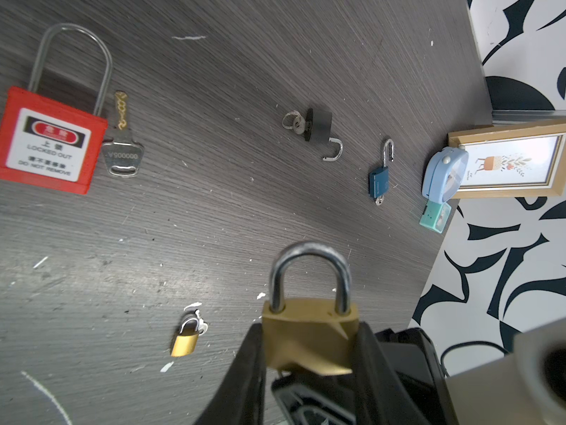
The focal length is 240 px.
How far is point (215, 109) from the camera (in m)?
0.198
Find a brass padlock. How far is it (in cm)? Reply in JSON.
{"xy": [309, 326], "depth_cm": 8.3}
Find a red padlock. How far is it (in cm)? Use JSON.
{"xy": [49, 139], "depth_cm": 13.0}
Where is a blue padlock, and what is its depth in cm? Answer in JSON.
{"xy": [380, 174], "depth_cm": 34.7}
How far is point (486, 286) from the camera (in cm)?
59.7
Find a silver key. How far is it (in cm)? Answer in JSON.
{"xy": [122, 152], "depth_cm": 16.5}
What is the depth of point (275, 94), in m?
0.228
